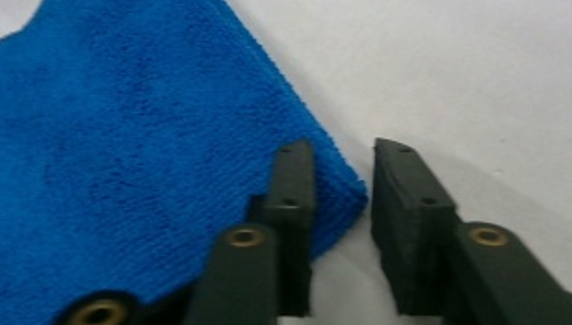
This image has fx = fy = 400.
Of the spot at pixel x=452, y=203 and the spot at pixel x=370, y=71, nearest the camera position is the spot at pixel x=452, y=203.
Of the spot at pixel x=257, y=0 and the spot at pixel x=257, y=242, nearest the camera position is the spot at pixel x=257, y=242.
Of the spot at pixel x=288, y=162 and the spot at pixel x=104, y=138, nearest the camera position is the spot at pixel x=288, y=162.
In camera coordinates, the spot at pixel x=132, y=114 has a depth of 140 mm.
